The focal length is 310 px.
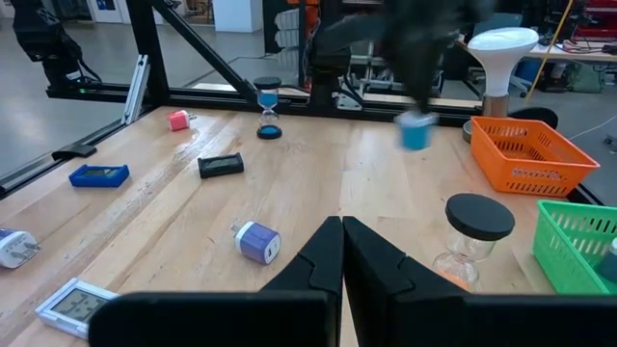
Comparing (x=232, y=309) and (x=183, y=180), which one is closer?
(x=232, y=309)

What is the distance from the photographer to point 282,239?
35.2 cm

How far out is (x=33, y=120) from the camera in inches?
93.59

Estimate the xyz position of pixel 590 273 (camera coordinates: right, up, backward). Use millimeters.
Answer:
(223, -77, -244)

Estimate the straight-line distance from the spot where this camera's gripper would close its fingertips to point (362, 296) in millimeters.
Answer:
34

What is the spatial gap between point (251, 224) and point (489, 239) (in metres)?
0.215

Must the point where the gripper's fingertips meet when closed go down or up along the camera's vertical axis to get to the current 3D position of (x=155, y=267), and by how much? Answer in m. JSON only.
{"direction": "down", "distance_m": 0.074}

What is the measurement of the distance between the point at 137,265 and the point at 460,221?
1.000 ft

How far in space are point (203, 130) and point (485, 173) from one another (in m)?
0.506

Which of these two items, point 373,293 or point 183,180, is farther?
point 183,180

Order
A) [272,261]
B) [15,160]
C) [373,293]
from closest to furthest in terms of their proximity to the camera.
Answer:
[373,293] < [272,261] < [15,160]

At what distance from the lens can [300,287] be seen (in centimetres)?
6.0

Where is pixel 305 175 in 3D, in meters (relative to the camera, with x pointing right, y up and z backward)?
(-0.006, 0.000, -0.473)

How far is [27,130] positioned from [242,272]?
9.081 ft

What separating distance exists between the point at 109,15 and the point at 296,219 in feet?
17.926

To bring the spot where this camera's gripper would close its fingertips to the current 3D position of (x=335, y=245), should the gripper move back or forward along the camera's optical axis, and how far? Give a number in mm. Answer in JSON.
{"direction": "back", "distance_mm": 29}

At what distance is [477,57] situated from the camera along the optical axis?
0.515 meters

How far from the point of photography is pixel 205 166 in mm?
463

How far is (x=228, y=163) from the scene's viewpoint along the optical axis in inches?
18.52

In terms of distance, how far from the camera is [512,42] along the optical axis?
478 millimetres

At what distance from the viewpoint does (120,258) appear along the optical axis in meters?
0.323

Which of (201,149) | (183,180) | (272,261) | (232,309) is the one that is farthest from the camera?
(201,149)

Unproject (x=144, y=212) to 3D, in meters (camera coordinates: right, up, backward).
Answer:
(-0.208, -0.046, -0.390)

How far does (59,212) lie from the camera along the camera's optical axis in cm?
38.7

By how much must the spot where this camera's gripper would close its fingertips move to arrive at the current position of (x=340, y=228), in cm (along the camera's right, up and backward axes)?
(-0.1, 0.3, 1.6)

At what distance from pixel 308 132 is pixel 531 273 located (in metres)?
0.419

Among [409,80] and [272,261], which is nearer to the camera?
[409,80]
